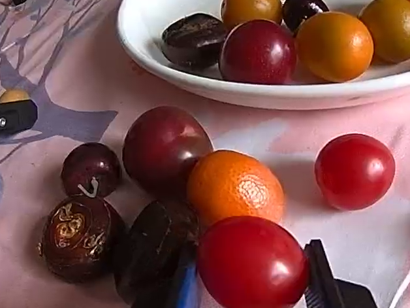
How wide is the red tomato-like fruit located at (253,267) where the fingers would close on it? I'd put it at 3 centimetres.
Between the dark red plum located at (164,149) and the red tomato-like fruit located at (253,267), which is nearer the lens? The red tomato-like fruit is nearer.
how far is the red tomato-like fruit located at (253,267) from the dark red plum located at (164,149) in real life Estimated: 8 centimetres.
